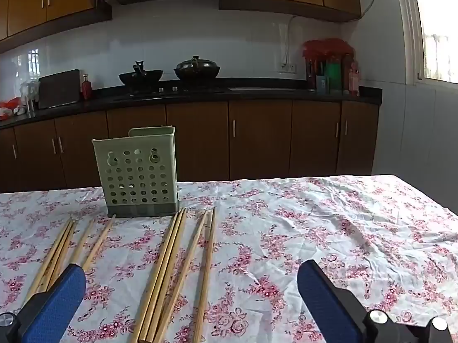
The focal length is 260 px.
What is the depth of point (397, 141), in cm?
128.4
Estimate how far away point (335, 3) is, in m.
1.281
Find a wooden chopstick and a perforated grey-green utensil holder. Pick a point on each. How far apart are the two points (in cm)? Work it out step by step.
Wooden chopstick: pixel (166, 317), depth ~ 23.6 cm
Perforated grey-green utensil holder: pixel (138, 164), depth ~ 39.2 cm
Offset in the image plane ~ 17.9 cm
Depth offset = 39.2 - 23.6 = 15.6 cm
Distance = sqrt(offset in the image plane**2 + depth offset**2) = sqrt(17.9**2 + 15.6**2) = 23.7 cm
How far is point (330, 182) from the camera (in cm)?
53.0
